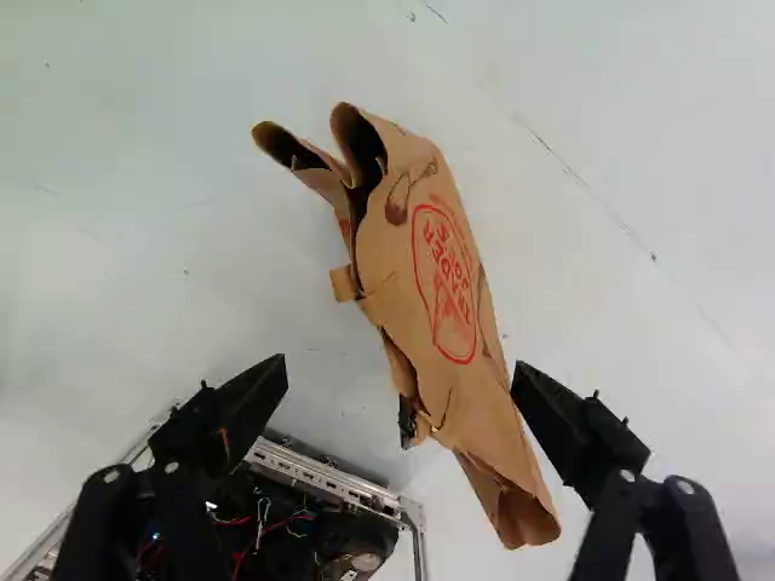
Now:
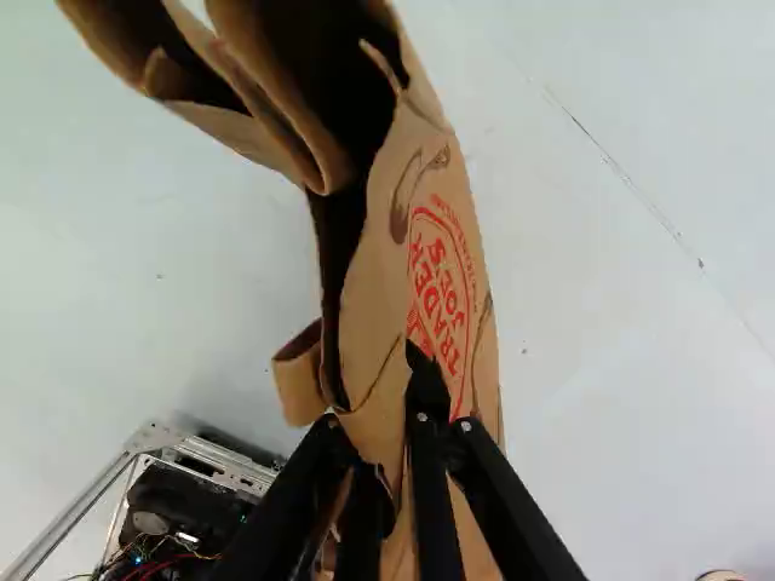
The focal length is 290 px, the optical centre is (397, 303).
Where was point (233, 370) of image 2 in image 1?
[249, 354]
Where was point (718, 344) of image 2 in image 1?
[674, 328]
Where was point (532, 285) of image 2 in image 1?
[508, 276]
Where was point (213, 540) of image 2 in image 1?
[231, 504]
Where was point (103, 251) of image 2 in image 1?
[139, 248]
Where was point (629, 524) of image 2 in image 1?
hidden
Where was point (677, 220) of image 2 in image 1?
[629, 220]
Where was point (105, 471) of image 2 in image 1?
[138, 440]
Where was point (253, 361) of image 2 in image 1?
[267, 345]
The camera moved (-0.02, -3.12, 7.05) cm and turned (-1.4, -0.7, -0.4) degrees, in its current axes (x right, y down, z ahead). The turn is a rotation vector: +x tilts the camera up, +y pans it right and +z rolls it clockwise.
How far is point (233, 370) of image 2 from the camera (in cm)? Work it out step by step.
Match in image 1: (249, 354)
Lens distortion: small
With the camera's turn undone = (249, 354) rotated by (1.4, 0.7, 0.4) degrees = (254, 345)
Disparity in y = 345 - 370 = -25 px
Pixels from centre = 345 - 303 = 42 px
Depth = (focal length · move down - pixels from centre · move ahead) / disparity = (290 · (-3.12) - 42 · 7.05) / (-25) = (-904.8 - 296.1) / (-25) = -1200.9 / (-25) = 48.0 cm
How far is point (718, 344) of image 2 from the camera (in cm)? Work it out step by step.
Match in image 1: (674, 328)
Lens distortion: too large to triangulate
Estimated depth ≈ 47.1 cm
